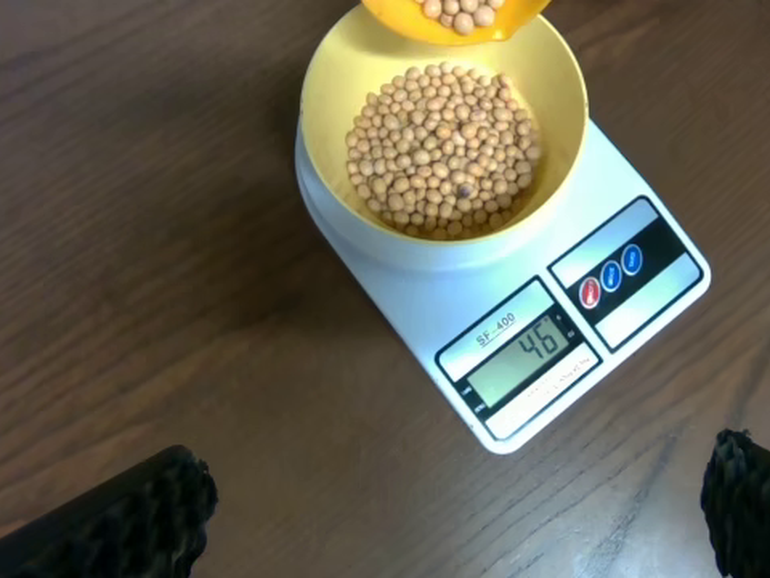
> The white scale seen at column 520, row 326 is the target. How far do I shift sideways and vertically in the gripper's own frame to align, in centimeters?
right by 3.1 centimeters, then down by 6.0 centimeters
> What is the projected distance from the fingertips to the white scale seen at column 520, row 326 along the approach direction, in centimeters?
15.7 centimeters
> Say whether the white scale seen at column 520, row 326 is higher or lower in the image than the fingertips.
higher
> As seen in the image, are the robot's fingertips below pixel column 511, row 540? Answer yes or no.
no
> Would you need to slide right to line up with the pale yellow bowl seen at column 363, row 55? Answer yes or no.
no
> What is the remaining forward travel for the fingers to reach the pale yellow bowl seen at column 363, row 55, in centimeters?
19.0 centimeters
